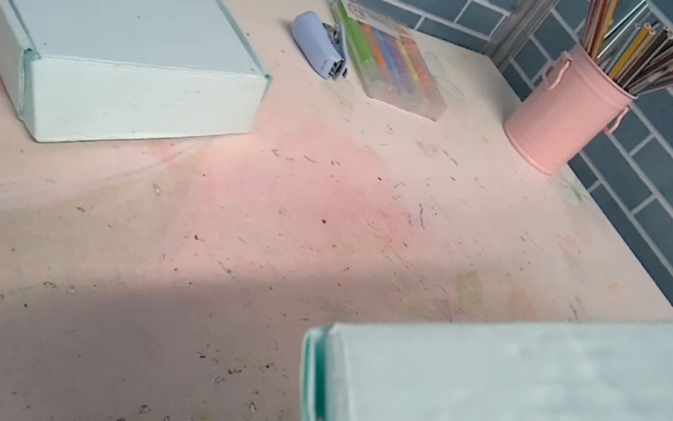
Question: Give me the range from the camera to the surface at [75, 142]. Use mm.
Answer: It's about 291 millimeters away.

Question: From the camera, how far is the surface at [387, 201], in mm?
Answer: The surface at [387, 201] sits about 429 millimeters away.

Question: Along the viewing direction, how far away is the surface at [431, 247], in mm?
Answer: Roughly 422 millimeters.

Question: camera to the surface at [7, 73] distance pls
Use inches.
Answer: I'd estimate 10.9 inches.

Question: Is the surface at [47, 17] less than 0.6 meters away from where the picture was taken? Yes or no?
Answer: yes

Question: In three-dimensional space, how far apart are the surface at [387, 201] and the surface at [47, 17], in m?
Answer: Just about 0.261 meters.

